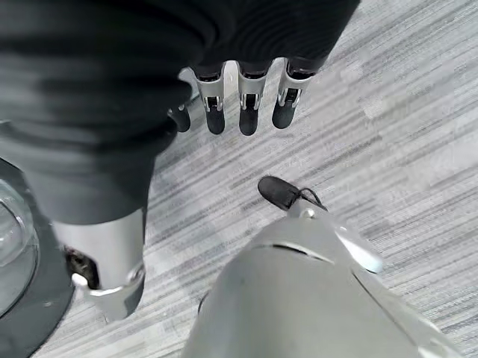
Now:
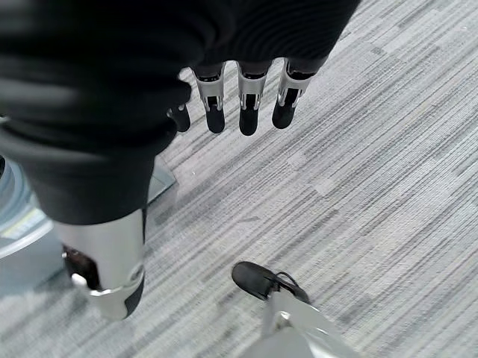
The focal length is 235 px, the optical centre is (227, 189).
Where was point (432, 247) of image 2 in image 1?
[471, 187]
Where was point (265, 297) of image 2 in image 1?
[287, 208]
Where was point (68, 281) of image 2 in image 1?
hidden
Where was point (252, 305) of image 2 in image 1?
[273, 213]
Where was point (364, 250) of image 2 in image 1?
[398, 180]
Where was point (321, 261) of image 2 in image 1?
[349, 185]
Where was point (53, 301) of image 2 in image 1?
hidden
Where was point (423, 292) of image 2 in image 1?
[445, 227]
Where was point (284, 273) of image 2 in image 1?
[309, 189]
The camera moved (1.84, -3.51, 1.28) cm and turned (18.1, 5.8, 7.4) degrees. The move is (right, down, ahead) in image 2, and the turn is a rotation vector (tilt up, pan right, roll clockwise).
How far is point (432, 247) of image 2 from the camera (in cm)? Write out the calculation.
In image 1: (471, 187)
Lens distortion: small
With the camera's turn undone = (471, 187) rotated by (-18.1, -5.8, -7.4) degrees = (434, 231)
Disparity in y = 231 - 247 = -16 px
Pixels from centre = 231 - 189 = 42 px
Depth = (focal length * move down - pixels from centre * move ahead) / disparity = (235 * (-3.51) - 42 * 1.28) / (-16) = (-824.85 - 53.76) / (-16) = -878.61 / (-16) = 54.9 cm
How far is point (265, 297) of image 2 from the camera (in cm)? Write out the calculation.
In image 1: (287, 208)
Lens distortion: small
With the camera's turn undone = (287, 208) rotated by (-18.1, -5.8, -7.4) degrees = (273, 279)
Disparity in y = 279 - 297 = -18 px
Pixels from centre = 279 - 189 = 90 px
Depth = (focal length * move down - pixels from centre * move ahead) / disparity = (235 * (-3.51) - 90 * 1.28) / (-18) = (-824.85 - 115.2) / (-18) = -940.05 / (-18) = 52.2 cm
